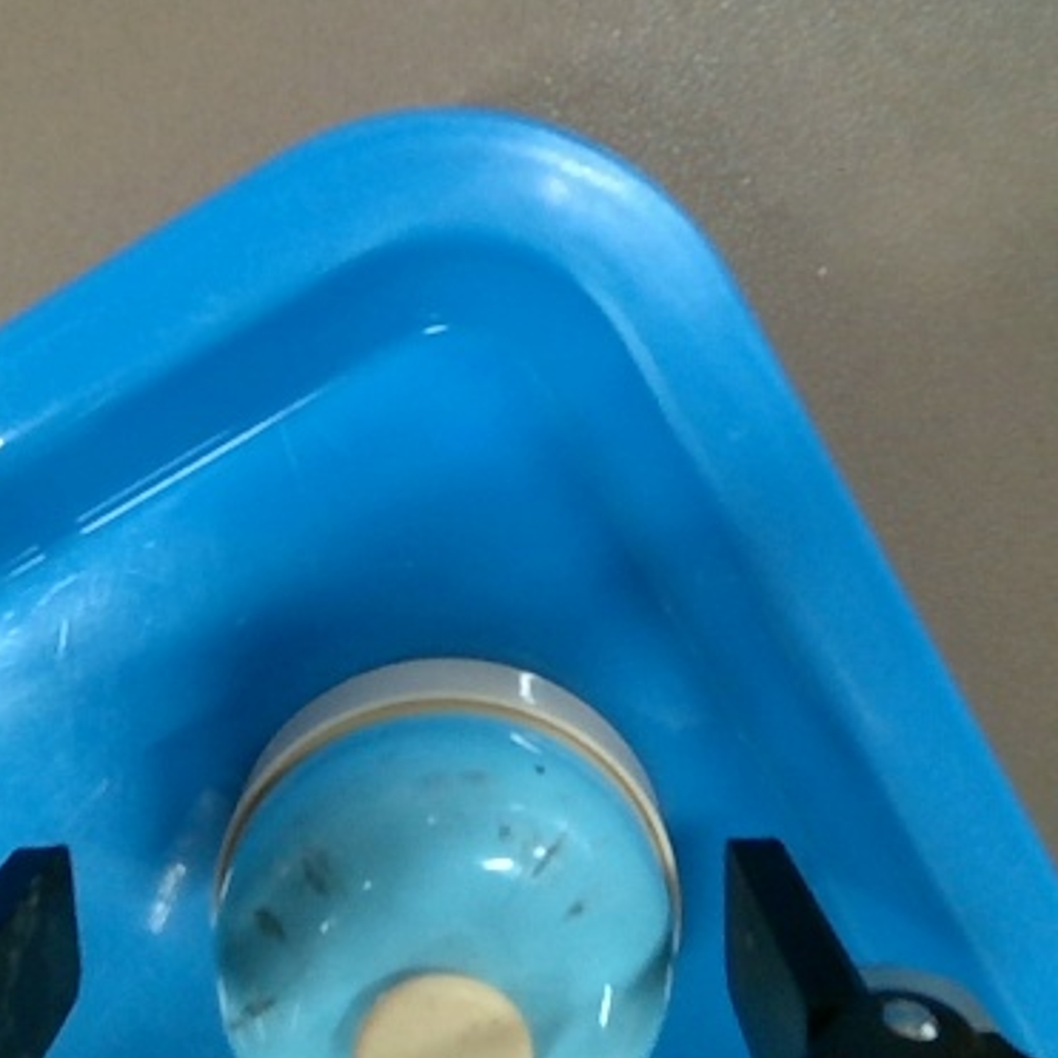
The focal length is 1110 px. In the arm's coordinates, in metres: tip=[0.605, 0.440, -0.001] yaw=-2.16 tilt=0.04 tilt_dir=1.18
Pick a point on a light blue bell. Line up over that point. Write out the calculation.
Light blue bell: pixel (460, 799)
Going straight down, the gripper lands at: (398, 862)
Error right in the picture ≈ 0.011 m
Error up in the picture ≈ 0.024 m
Picture right, in the arm's axes = (cos(yaw), sin(yaw)) = (cos(-2.16), sin(-2.16)) = (-0.556, -0.831)
Picture up, in the arm's axes = (-sin(yaw), cos(yaw)) = (0.831, -0.556)
Move = error right × picture right + error up × picture up = 0.011 × (-0.556, -0.831) + 0.024 × (0.831, -0.556) = (0.014, -0.022) m
Target = tip + move = (0.605, 0.440) + (0.014, -0.022) = (0.619, 0.418) m
Distance to move = √(0.014² + (-0.022)²) = 0.026 m
Lined up already (within 0.02 m)? 0.026 ≥ 0.02, so no
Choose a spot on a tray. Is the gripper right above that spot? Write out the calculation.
Tray: pixel (494, 158)
Going straight down, the gripper lands at: (398, 862)
Error right in the picture ≈ 0.016 m
Error up in the picture ≈ 0.097 m
Picture right, in the arm's axes = (cos(yaw), sin(yaw)) = (cos(-2.16), sin(-2.16)) = (-0.556, -0.831)
Picture up, in the arm's axes = (-sin(yaw), cos(yaw)) = (0.831, -0.556)
Move = error right × picture right + error up × picture up = 0.016 × (-0.556, -0.831) + 0.097 × (0.831, -0.556) = (0.072, -0.067) m
Target = tip + move = (0.605, 0.440) + (0.072, -0.067) = (0.677, 0.373) m
Distance to move = √(0.072² + (-0.067)²) = 0.098 m
Lined up (within 0.02 m)? 0.098 ≥ 0.02, so no
